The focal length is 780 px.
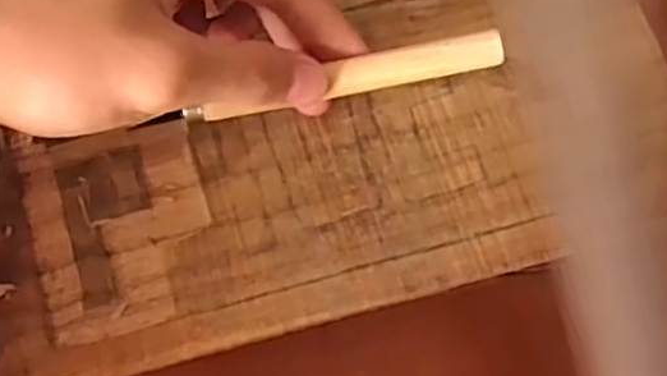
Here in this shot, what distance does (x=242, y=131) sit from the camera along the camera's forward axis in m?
0.27

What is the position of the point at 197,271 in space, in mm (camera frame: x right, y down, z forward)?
(-45, 28, 257)

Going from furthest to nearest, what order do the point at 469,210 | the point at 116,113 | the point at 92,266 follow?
the point at 469,210 → the point at 92,266 → the point at 116,113

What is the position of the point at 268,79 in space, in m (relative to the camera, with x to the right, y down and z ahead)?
(-0.020, -0.033, 0.237)

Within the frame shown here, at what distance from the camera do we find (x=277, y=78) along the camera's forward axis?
241 mm

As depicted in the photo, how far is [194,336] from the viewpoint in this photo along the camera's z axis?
25.2cm

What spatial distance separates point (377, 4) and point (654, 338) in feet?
0.46

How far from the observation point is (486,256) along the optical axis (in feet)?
0.91

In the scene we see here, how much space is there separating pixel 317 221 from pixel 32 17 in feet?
0.40

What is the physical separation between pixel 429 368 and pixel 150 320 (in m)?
0.11

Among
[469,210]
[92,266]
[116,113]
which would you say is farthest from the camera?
[469,210]

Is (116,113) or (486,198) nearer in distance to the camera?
(116,113)

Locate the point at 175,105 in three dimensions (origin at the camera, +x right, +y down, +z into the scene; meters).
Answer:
(-0.044, -0.023, 0.210)

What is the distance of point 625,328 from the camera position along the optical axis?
26.1cm

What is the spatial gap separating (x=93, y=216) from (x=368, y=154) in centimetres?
9.7

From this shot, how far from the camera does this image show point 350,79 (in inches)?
10.11

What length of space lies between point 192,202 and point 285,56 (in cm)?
6.0

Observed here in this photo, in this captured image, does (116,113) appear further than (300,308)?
No

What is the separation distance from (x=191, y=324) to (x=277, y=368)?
0.172 feet

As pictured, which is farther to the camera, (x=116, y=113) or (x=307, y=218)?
(x=307, y=218)

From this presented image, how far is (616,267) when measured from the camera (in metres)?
0.26

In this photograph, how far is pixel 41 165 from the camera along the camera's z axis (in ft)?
0.84

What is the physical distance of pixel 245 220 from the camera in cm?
26.4
